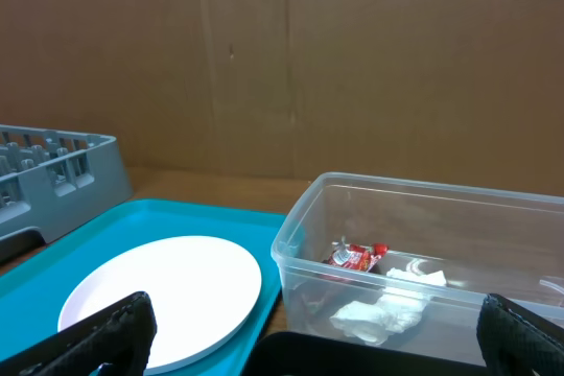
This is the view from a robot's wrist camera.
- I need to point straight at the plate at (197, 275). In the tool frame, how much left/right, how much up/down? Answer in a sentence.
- Move 132 millimetres left and 176 millimetres down.
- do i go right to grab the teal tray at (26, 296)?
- Nope.
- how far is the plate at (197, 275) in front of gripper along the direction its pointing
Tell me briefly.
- 230 millimetres or so.
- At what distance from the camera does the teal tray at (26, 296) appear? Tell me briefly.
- About 357 millimetres.
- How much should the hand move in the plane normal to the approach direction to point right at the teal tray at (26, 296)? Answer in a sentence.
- Go 308 millimetres left and 183 millimetres down.
